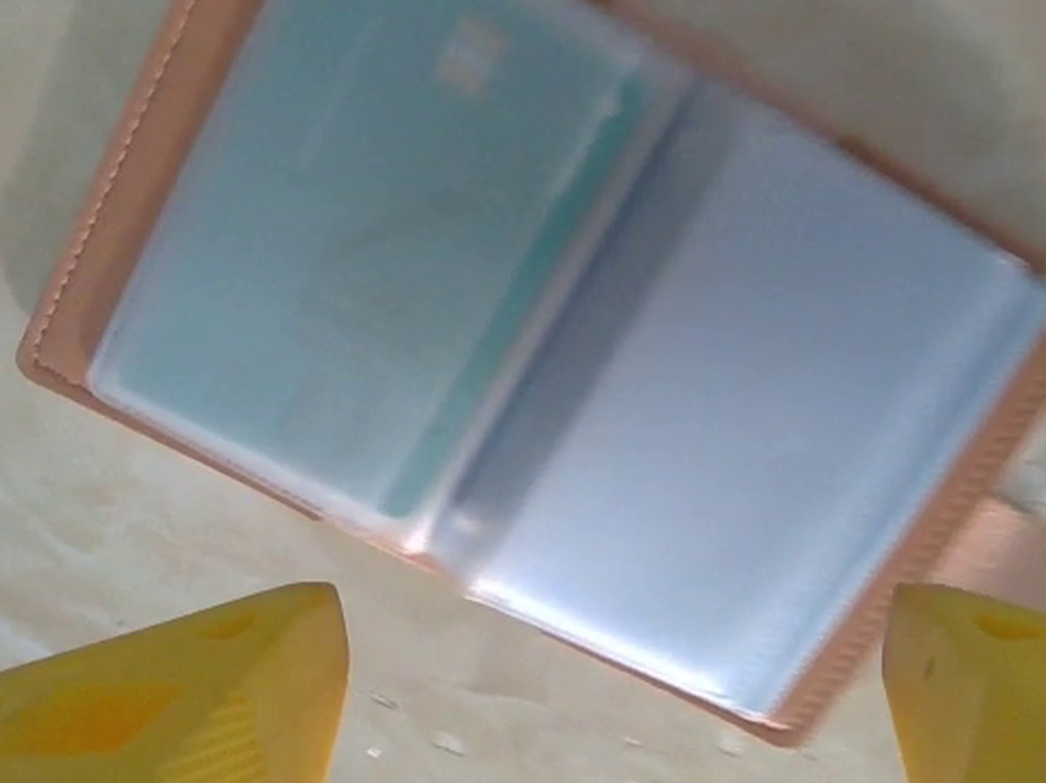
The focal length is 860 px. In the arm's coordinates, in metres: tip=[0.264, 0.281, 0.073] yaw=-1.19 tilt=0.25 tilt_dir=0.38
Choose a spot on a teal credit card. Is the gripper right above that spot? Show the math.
Teal credit card: at (429, 130)
Where the gripper would land: (615, 449)
Gap right in the image ≈ -0.029 m
Gap up in the image ≈ 0.052 m
Image right, in the arm's axes = (cos(yaw), sin(yaw)) = (cos(-1.19), sin(-1.19)) = (0.372, -0.928)
Image up, in the arm's axes = (-sin(yaw), cos(yaw)) = (0.928, 0.372)
Move = gap right · image right + gap up · image up = -0.029 · (0.372, -0.928) + 0.052 · (0.928, 0.372) = (0.037, 0.046) m
Target = tip + move = (0.264, 0.281) + (0.037, 0.046) = (0.301, 0.327) m
Length of the move = √(0.037² + 0.046²) = 0.059 m
Lined up (within 0.02 m)? 0.059 ≥ 0.02, so no
